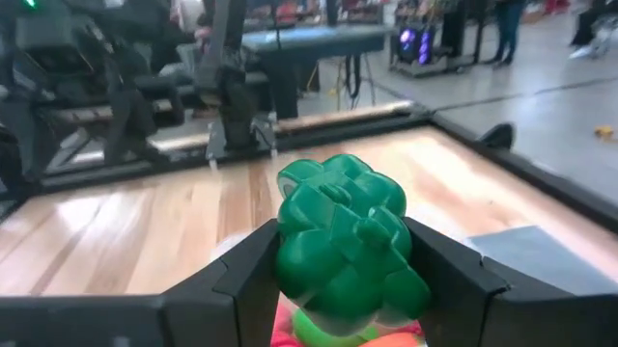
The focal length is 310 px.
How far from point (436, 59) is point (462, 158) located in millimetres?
4354

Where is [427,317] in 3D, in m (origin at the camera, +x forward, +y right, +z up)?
(0.082, 0.031, -0.037)

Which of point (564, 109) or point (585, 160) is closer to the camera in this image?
point (585, 160)

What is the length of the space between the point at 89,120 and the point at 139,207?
171 millimetres

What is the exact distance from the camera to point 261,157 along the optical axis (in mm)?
563

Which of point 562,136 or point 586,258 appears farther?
point 562,136

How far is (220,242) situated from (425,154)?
34.6cm

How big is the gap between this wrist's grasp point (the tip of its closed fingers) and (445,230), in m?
0.277

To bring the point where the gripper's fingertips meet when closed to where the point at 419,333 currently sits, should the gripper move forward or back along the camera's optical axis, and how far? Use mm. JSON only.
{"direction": "forward", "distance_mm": 98}

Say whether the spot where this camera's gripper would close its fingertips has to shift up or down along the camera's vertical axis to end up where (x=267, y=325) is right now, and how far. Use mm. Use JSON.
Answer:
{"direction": "down", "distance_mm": 21}

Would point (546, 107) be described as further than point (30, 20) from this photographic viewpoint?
Yes

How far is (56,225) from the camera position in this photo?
1.433 feet

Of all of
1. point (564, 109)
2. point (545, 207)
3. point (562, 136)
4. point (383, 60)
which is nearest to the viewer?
point (545, 207)

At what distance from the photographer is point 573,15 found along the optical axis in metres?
4.787

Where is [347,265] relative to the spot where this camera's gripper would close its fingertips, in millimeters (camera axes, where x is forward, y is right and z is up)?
(-28, -1, -5)

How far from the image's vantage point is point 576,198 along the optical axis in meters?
0.351

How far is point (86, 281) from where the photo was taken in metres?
0.332

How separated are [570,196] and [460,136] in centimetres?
20.2

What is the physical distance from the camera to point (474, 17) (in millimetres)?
3999

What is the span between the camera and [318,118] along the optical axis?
68.6 centimetres

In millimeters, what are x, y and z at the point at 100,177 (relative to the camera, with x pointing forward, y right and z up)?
(534, -358, -3)

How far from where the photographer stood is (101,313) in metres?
0.035

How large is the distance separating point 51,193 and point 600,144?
125.49 inches

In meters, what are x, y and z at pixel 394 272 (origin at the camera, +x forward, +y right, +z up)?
(0.080, 0.021, -0.024)

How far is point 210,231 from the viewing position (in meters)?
0.389

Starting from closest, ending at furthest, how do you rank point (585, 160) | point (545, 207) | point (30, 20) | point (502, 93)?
point (30, 20), point (545, 207), point (585, 160), point (502, 93)

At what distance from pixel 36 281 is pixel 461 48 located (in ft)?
15.605
